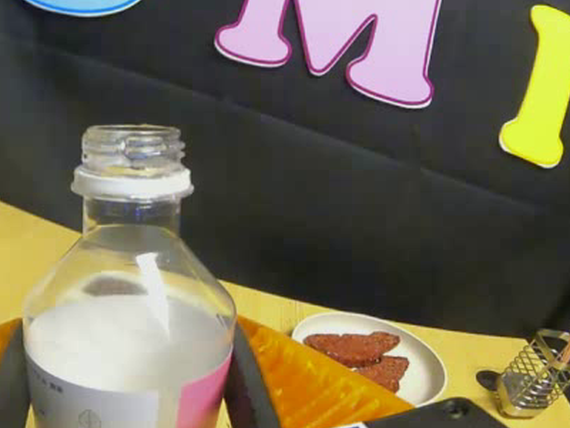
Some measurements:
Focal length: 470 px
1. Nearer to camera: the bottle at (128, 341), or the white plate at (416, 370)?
The bottle.
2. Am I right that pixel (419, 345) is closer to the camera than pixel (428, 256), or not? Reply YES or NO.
YES.
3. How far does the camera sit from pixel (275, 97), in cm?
Approx. 66.3 centimetres.
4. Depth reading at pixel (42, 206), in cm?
Approx. 69.8 centimetres.
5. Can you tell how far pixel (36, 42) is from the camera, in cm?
Approx. 60.6 centimetres.
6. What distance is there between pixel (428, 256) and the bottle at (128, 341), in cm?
Approx. 72.6 centimetres.
